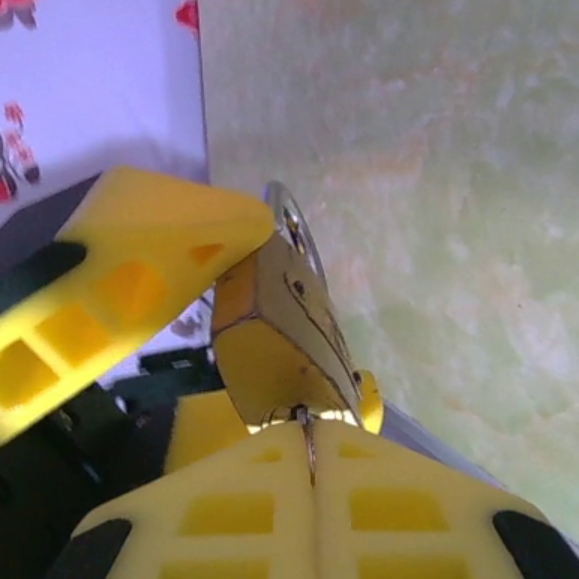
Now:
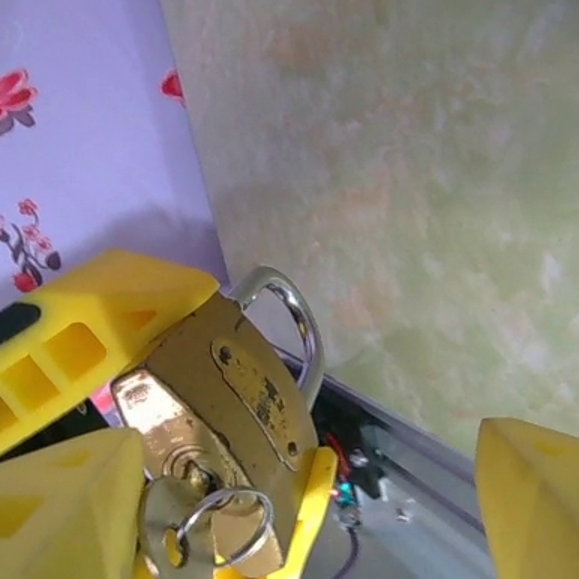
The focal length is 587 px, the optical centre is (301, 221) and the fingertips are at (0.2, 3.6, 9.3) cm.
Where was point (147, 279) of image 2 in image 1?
[209, 209]
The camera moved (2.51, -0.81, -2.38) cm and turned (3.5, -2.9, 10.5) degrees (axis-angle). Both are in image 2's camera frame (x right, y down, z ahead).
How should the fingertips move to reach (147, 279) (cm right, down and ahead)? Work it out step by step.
Same point in image 1: (209, 209)
Lens distortion: small
Without the rotation = (209, 209) rotated by (-3.5, 2.9, -10.5) degrees = (242, 259)
Parallax in x = 242 - 147 = 95 px
Pixels from centre = 242 - 301 = -59 px
Depth = (focal length · move right - pixels from centre · move ahead) / parallax = (587 · 2.51 - (-59) · (-2.38)) / 95 = (1473.37 - 140.42) / 95 = 1332.95 / 95 = 14.0 cm
Right of the camera = (x - centre x) · depth / focal length = (147 - 301) · 14.0 / 587 = -3.7 cm
Down from the camera = (y - centre y) · depth / focal length = (279 - 221) · 14.0 / 587 = 1.4 cm
From the fingertips = (right, down, depth) - fingertips = (-3.7, 1.4, 14.0) - (0.2, 3.6, 9.3) = (-3.9, -2.2, 4.7) cm
Is that point where the fingertips would close? no
